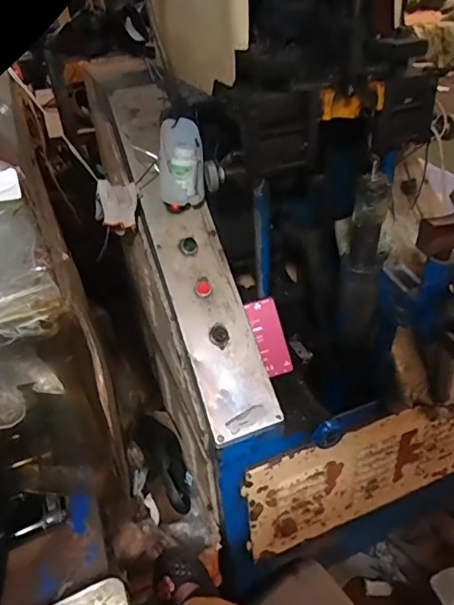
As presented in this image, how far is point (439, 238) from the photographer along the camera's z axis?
0.604 meters

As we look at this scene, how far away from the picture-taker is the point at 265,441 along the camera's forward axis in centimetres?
87.7

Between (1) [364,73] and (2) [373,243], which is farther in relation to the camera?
(2) [373,243]

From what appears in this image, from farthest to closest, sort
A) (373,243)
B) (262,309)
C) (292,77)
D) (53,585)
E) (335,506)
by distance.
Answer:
(335,506) > (262,309) > (373,243) > (292,77) > (53,585)

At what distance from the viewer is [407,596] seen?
4.016ft

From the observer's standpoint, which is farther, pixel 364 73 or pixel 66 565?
pixel 364 73

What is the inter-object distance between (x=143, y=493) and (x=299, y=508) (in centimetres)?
33.2

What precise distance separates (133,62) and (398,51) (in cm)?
72.6

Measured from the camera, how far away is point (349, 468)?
3.218 feet

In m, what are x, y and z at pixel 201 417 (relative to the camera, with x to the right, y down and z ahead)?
(-0.044, 0.198, 0.858)

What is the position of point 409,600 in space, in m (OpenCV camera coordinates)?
(0.440, 0.712, 1.219)

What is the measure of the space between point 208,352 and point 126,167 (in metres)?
0.410

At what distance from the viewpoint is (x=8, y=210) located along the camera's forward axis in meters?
0.406

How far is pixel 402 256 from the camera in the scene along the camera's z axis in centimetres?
93.3

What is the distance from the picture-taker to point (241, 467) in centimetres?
86.9

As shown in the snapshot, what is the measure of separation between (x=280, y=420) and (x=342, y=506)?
35.0cm

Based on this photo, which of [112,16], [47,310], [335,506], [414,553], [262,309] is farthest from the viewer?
[112,16]

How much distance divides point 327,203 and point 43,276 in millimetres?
877

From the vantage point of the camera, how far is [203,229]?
3.044ft

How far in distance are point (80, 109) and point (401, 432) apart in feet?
4.733

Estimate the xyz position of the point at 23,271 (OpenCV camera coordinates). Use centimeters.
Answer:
(-18.8, -3.0, 44.7)

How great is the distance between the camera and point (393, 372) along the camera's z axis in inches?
35.37

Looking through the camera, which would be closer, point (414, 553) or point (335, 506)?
point (335, 506)
